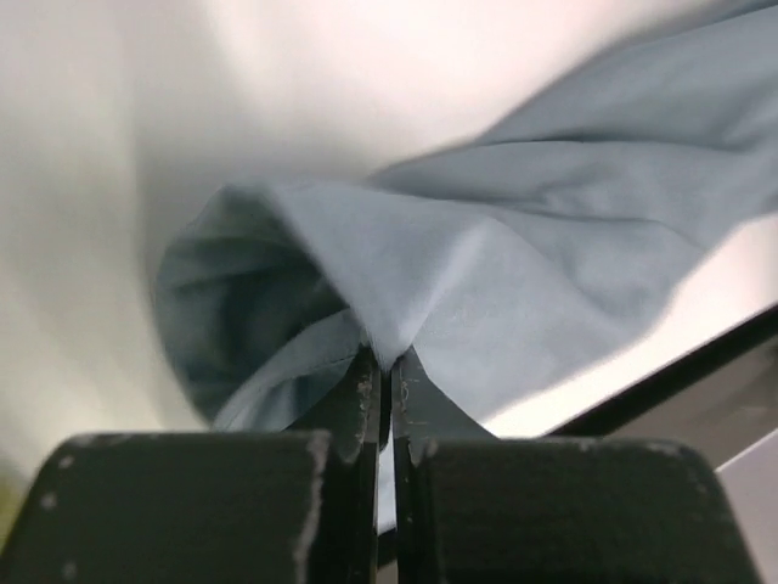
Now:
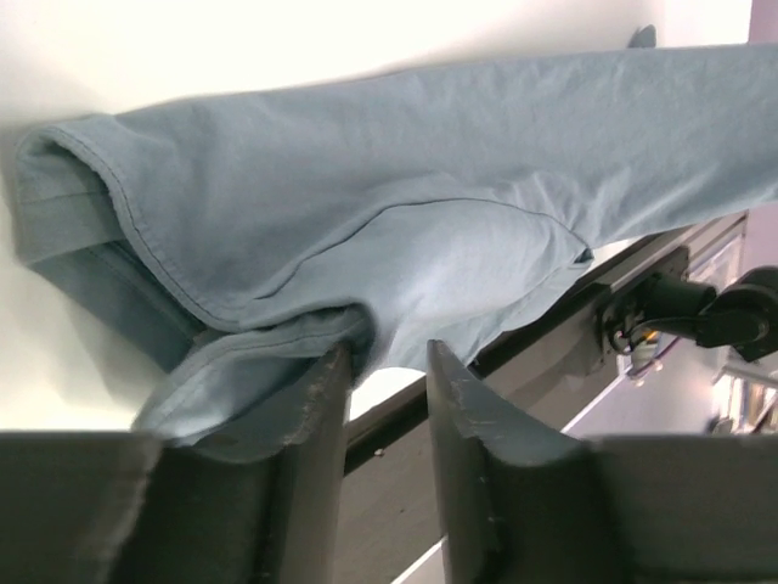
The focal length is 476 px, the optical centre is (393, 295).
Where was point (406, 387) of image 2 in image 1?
[556, 427]
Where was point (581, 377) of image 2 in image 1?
[763, 408]
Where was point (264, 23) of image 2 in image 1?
[433, 89]
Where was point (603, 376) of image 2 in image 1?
out of view
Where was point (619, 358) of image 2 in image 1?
out of view
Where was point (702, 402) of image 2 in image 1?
out of view
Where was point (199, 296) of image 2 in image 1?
hidden
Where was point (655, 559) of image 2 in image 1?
on the gripper
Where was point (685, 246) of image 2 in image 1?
out of view
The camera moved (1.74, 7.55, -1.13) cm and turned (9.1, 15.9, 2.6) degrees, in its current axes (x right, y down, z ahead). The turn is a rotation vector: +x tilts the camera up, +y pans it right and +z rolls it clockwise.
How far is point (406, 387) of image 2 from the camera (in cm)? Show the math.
Same point in image 1: (556, 427)
Lens distortion: small
Corrected for the turn = (556, 427) rotated by (-9.1, -15.9, -2.6) degrees = (430, 498)
Shift in y = 498 - 387 = 111 px
Pixels from centre = 498 - 295 = 203 px
Depth = (focal length * move down - pixels from centre * move ahead) / shift = (476 * 7.55 - 203 * (-1.13)) / 111 = (3593.8 - (-229.39)) / 111 = 3823.19 / 111 = 34.4 cm
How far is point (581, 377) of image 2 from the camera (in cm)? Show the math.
Same point in image 1: (763, 408)
Lens distortion: small
Corrected for the turn = (763, 408) rotated by (-9.1, -15.9, -2.6) degrees = (601, 455)
Shift in y = 455 - 377 = 78 px
Pixels from centre = 455 - 295 = 160 px
Depth = (focal length * move down - pixels from centre * move ahead) / shift = (476 * 7.55 - 160 * (-1.13)) / 78 = (3593.8 - (-180.8)) / 78 = 3774.6 / 78 = 48.4 cm
